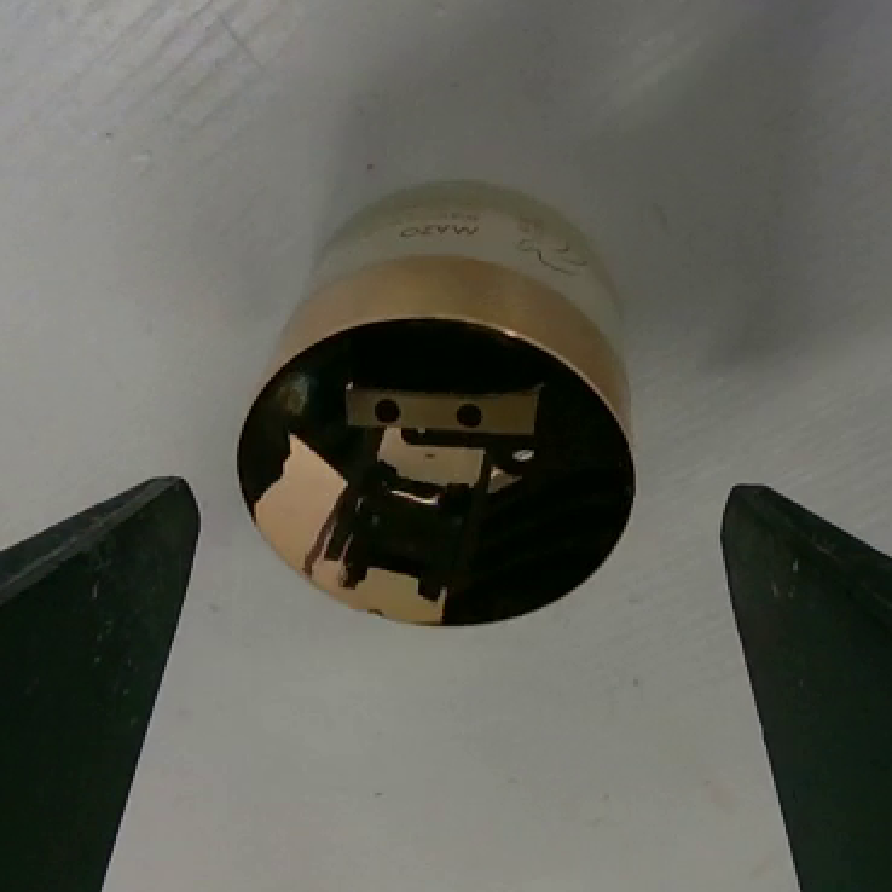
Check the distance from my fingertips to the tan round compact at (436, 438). 22 mm
